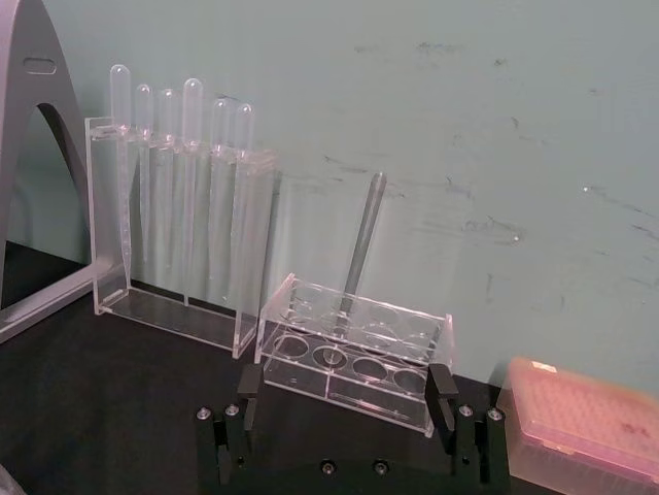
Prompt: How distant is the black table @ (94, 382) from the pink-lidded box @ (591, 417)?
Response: That's roughly 384 millimeters.

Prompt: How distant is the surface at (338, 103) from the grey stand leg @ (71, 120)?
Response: That's roughly 236 millimeters.

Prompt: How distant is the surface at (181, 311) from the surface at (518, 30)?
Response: That's roughly 389 millimeters.

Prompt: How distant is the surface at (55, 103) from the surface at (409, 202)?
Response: That's roughly 312 millimeters.

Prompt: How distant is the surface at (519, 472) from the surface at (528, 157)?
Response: That's roughly 243 millimeters.

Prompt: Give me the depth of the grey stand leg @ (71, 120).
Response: Roughly 356 millimeters.

